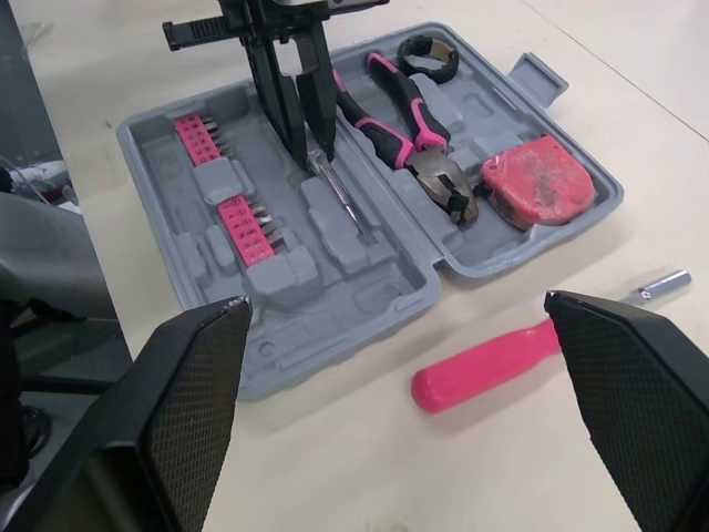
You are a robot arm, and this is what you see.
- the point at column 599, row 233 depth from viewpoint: 250 mm.
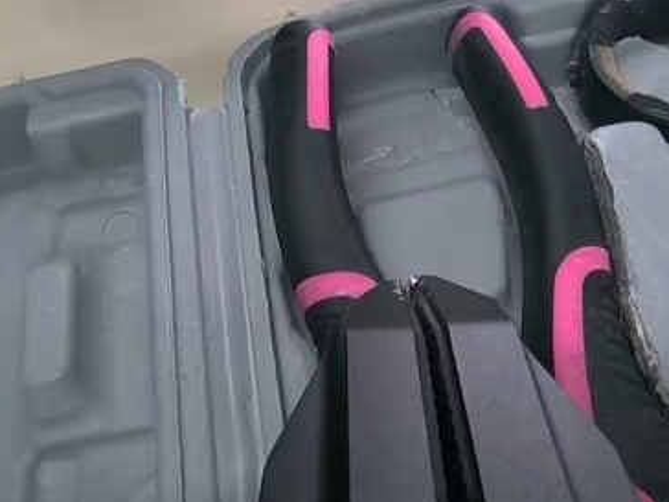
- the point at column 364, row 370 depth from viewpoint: 69 mm.
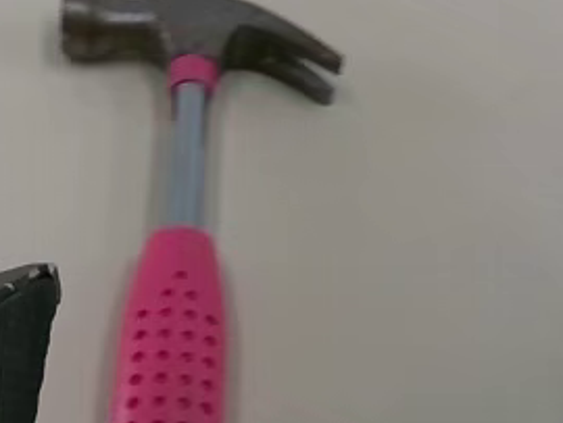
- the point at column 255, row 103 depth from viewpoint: 206 mm.
